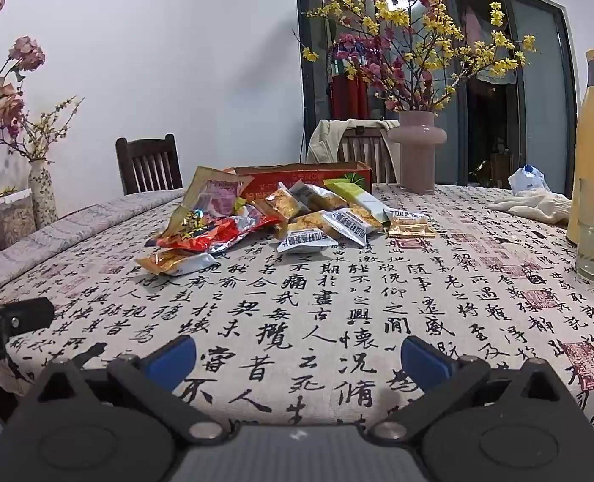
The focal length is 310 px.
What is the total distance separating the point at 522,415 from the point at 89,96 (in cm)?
121.8

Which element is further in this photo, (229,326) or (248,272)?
(248,272)

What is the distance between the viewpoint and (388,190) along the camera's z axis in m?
0.714

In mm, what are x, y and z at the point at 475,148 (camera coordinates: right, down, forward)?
(2171, -1179, 3301)

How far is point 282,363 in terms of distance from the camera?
0.172m

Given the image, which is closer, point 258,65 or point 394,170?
point 394,170

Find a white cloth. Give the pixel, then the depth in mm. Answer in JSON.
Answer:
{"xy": [530, 204], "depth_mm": 460}

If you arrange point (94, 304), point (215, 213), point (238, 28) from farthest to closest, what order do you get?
1. point (238, 28)
2. point (215, 213)
3. point (94, 304)

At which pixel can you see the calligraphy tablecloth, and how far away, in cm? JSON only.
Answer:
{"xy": [340, 297], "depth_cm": 24.3}

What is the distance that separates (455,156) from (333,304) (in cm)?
233.0

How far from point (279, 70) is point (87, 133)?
4.678 ft

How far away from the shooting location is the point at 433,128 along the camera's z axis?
638mm

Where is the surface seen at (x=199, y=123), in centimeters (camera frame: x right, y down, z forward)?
(-56.3, -68.8, 167.9)

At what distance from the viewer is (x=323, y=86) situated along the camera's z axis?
1957mm

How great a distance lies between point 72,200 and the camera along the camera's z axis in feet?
2.634

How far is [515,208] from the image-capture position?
18.42 inches

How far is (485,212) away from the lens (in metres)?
0.503

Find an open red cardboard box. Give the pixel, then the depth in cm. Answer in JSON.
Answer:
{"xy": [340, 172], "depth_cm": 54.1}

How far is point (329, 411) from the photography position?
134 millimetres

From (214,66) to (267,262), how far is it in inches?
78.75
